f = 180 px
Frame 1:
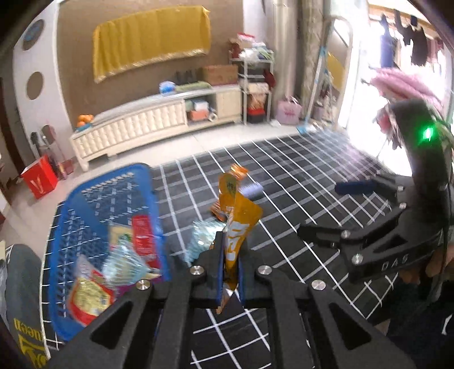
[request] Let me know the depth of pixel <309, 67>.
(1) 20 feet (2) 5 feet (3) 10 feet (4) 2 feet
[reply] 2
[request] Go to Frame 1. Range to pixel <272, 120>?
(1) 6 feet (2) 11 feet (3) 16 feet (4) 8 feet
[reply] 1
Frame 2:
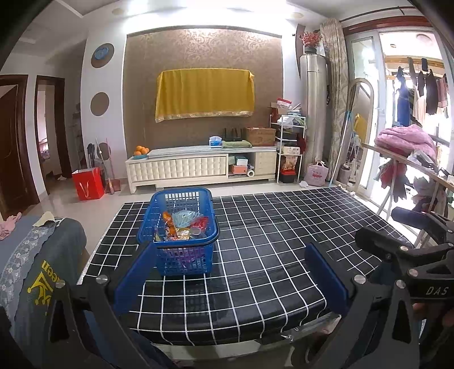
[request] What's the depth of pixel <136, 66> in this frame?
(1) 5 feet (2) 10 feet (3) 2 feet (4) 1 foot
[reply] 1
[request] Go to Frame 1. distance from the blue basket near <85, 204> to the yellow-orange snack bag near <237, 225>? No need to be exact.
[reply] 1 foot
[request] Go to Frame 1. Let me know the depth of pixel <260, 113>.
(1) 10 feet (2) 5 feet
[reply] 2
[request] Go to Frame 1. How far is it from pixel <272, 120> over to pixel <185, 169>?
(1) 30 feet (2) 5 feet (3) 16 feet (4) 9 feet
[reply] 2
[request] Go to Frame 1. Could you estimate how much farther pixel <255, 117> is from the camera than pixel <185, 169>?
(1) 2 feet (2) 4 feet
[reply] 2
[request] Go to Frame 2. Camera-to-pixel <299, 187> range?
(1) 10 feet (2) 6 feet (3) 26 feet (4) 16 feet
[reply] 2
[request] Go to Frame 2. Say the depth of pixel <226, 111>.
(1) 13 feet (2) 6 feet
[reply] 2
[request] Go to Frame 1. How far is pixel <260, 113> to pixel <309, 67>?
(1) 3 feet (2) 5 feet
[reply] 1
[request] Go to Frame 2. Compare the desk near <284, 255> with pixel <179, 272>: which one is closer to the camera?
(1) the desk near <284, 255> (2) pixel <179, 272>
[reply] 2
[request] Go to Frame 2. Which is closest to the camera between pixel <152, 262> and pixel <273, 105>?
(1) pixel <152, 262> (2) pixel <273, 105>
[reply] 1
